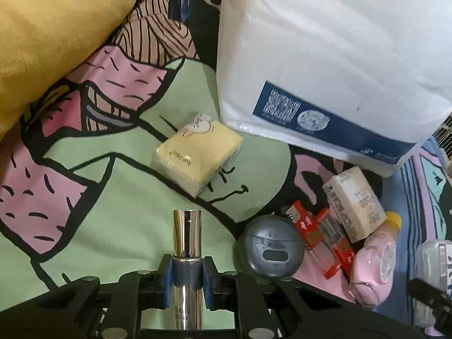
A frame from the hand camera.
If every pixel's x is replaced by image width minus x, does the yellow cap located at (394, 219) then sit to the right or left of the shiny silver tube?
Left.
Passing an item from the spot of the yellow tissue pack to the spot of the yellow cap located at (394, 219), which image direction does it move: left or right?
Right.
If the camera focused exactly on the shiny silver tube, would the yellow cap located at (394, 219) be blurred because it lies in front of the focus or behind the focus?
Behind the focus.
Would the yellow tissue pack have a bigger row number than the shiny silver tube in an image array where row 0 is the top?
No.
